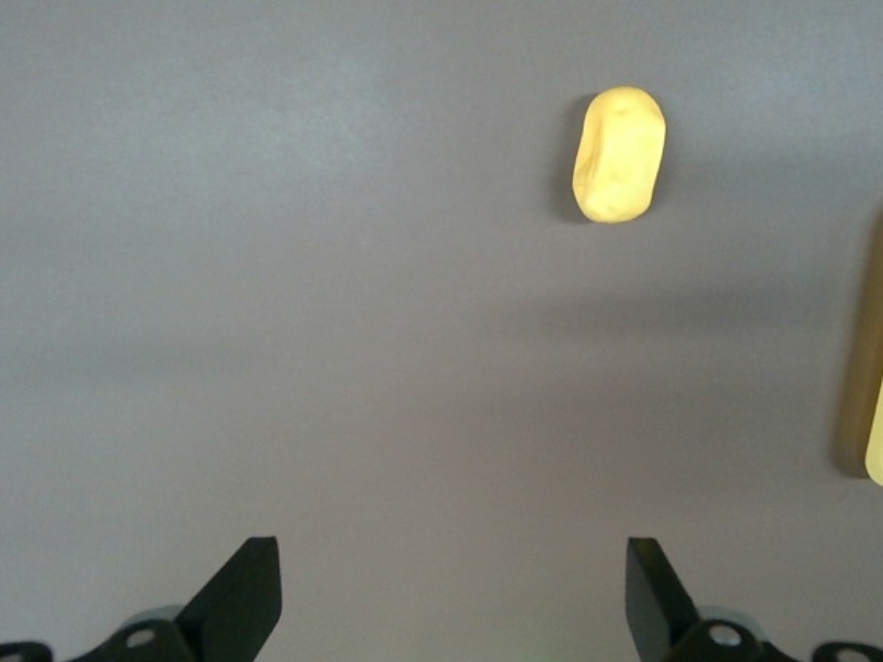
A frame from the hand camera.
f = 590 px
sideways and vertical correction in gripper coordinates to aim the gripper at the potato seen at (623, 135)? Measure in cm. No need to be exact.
right 10cm and up 18cm

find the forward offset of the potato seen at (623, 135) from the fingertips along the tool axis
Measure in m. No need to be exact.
0.23m

